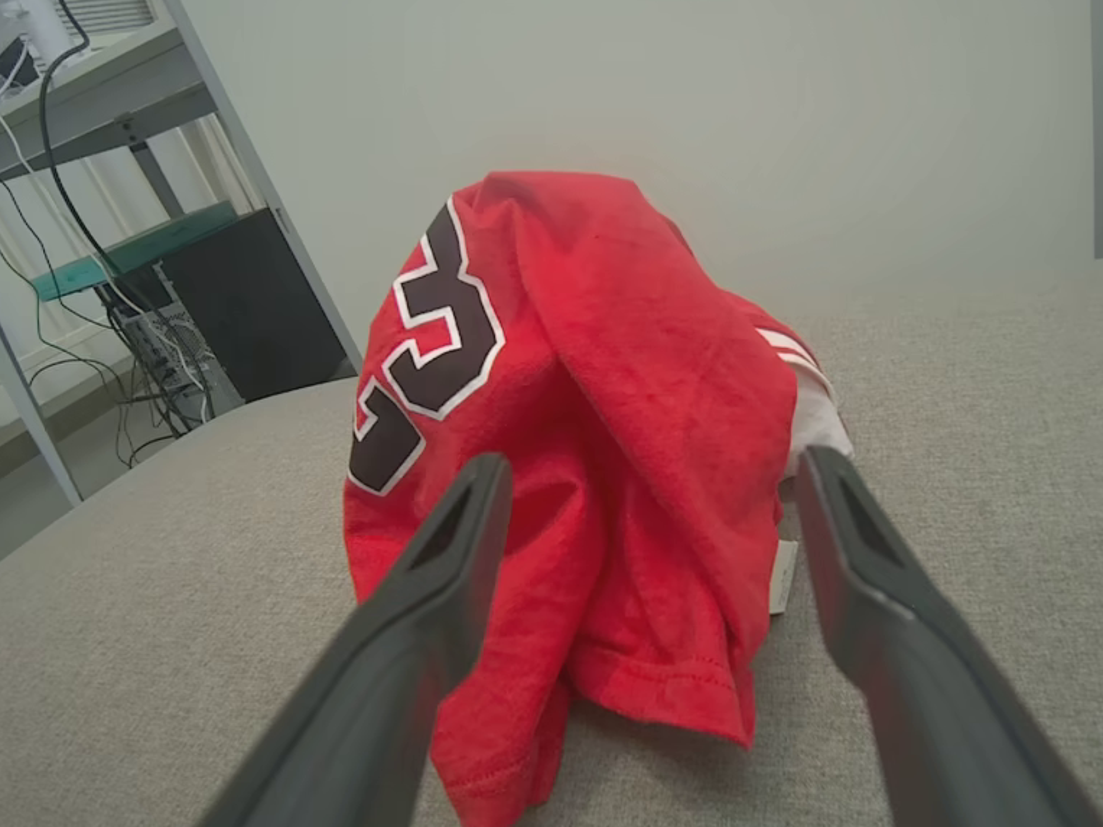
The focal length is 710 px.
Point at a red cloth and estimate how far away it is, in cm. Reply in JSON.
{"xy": [609, 377], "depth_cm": 19.3}
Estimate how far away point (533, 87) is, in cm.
77.1
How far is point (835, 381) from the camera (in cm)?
37.2
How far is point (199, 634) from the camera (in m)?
0.34
